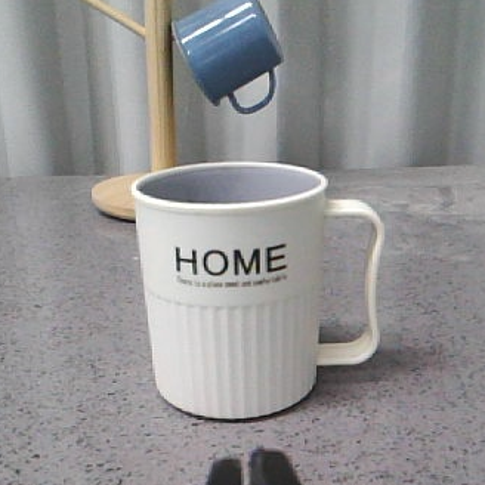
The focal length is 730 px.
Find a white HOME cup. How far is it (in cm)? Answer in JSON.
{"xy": [231, 289], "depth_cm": 28.7}
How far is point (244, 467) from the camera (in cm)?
27.0
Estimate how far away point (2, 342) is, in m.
0.389
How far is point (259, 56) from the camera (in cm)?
57.0
